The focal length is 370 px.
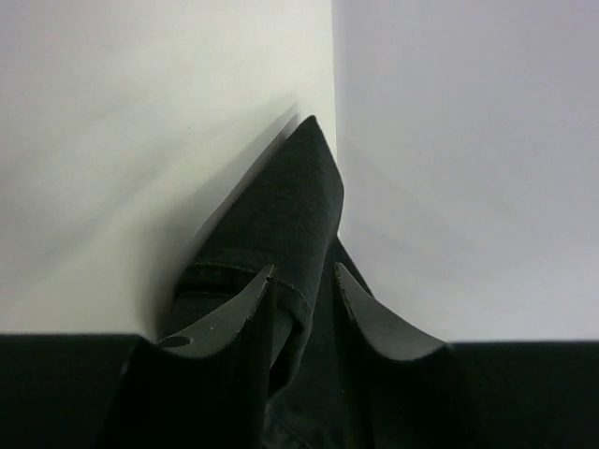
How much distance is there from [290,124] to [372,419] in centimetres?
26.9

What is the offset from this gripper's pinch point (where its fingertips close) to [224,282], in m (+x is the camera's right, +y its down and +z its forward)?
(-0.040, 0.011, 0.042)

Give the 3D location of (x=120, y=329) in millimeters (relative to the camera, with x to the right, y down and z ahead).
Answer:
(-90, 51, 178)

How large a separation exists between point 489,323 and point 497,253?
124 mm

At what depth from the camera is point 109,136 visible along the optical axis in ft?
0.505

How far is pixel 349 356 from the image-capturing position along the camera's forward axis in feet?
0.326

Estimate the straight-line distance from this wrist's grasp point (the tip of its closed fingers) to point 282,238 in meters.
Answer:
0.068

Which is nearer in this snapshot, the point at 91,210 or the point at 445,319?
the point at 91,210

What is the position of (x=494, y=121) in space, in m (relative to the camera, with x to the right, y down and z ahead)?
(0.189, -0.104, 0.362)

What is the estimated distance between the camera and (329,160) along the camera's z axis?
0.290 metres

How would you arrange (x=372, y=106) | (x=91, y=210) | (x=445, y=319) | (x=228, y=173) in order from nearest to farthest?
(x=91, y=210) → (x=228, y=173) → (x=372, y=106) → (x=445, y=319)

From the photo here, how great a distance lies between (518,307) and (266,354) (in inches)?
18.26

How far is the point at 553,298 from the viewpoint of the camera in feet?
1.465

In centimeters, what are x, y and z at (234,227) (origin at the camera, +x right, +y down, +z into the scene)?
(-4.2, 0.1, 21.7)

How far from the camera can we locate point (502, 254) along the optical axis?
442 millimetres

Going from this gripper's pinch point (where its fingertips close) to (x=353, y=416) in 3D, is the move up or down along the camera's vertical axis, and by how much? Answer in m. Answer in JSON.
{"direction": "down", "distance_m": 0.030}

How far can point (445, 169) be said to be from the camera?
1.349 feet

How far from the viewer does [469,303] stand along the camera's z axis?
505 mm

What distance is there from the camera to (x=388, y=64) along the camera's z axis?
0.372m

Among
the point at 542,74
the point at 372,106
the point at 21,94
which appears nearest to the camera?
the point at 21,94

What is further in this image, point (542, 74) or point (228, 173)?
point (542, 74)

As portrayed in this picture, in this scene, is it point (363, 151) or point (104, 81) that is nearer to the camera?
point (104, 81)

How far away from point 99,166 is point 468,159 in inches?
14.20

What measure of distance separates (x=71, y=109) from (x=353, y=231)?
41.4 cm

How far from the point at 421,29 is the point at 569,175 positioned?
0.206m

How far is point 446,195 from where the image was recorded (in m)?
0.429

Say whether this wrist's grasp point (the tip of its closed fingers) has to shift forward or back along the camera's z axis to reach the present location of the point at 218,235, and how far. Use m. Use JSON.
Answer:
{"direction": "forward", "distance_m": 0.067}
